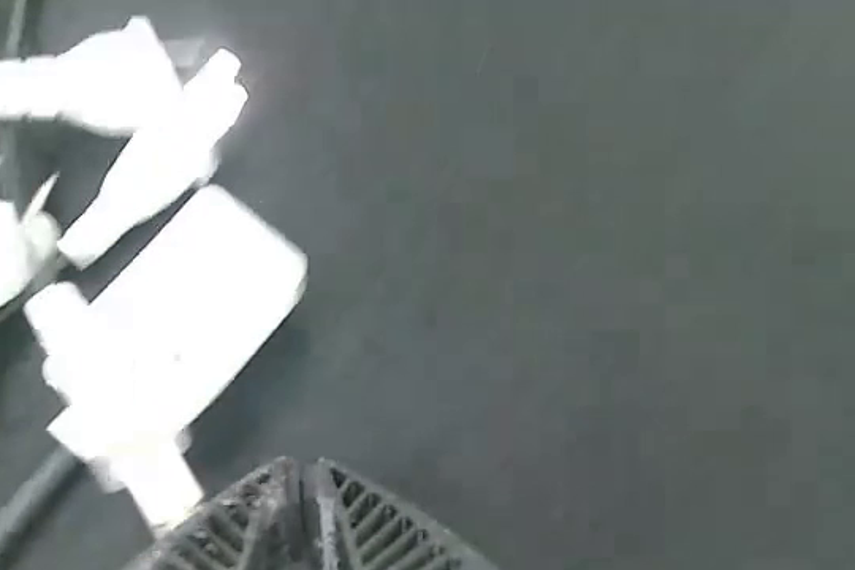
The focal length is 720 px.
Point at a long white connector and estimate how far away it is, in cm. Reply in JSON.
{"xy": [168, 157], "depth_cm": 15.9}
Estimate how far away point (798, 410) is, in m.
0.194
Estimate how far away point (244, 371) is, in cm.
16.4
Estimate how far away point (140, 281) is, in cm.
14.5
